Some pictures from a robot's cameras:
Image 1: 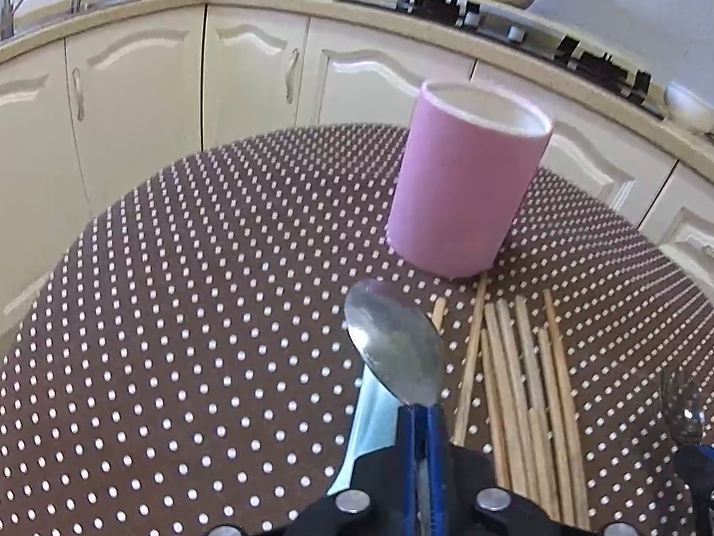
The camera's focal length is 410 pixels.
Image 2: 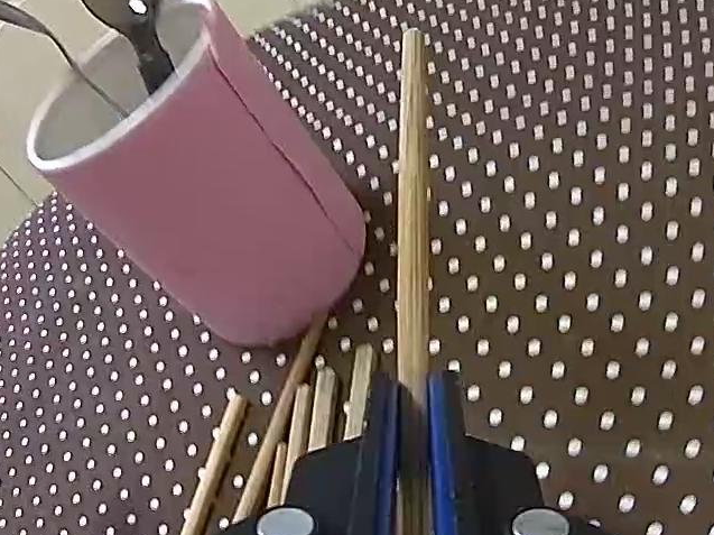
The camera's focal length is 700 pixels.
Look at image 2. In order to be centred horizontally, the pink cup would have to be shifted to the right.
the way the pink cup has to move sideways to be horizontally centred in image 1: left.
